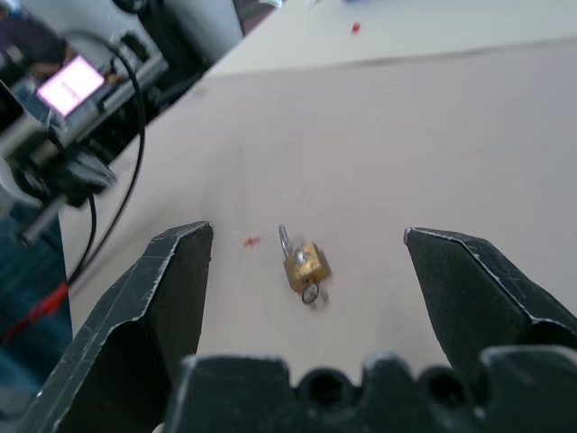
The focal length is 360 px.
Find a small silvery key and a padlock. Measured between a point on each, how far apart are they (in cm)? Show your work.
Small silvery key: pixel (310, 293), depth ≈ 19.8 cm
Padlock: pixel (304, 261), depth ≈ 20.7 cm
Gap across the image ≈ 1.7 cm
Depth gap = 20.7 − 19.8 = 0.9 cm
Straight-line distance = √(gap across the image² + depth gap²) = √(1.7² + 0.9²) = 1.9 cm
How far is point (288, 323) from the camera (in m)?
0.193
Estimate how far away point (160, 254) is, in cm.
7.1
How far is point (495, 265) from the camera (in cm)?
6.9
